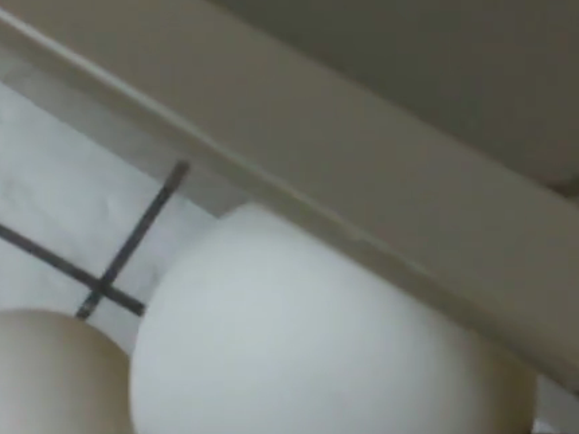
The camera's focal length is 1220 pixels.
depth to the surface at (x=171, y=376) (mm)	114
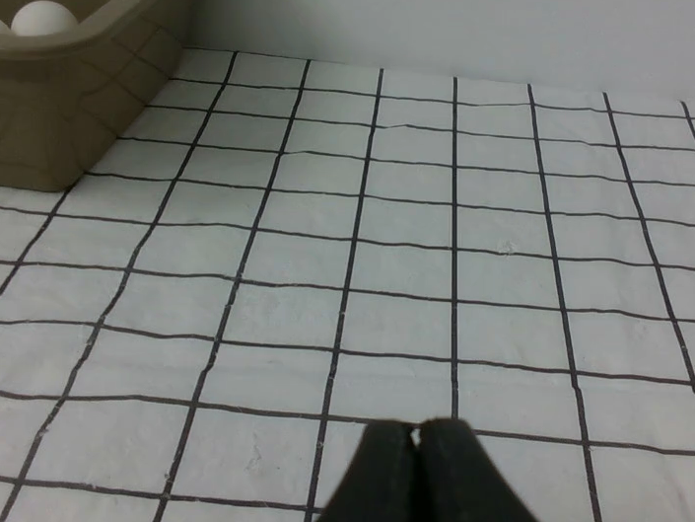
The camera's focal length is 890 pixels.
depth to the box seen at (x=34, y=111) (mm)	409
